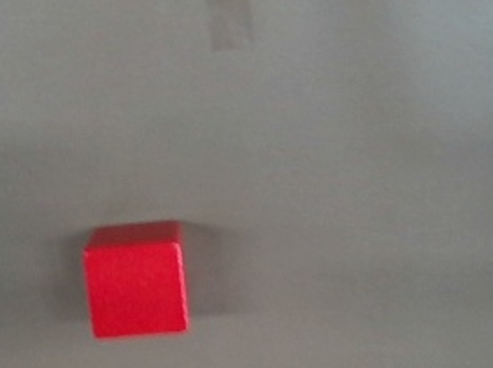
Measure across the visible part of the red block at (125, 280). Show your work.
Physical size ≈ 4.9 cm
Edge pixels: (86, 283), (182, 276)
Size in pixels = sqrt((182 - 86)^2 + (283 - 276)^2) = 96 px
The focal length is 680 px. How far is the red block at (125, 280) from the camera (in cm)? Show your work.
Distance = focal length * physical size / size in pixels = 680 * 4.9 / 96 = 34.7 cm
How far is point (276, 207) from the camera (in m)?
0.385
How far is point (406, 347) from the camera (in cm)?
39.7
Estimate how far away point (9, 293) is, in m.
0.397
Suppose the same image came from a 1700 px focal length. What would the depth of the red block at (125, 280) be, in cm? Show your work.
Distance = focal length * physical size / size in pixels = 1700 * 4.9 / 96 = 86.8 cm
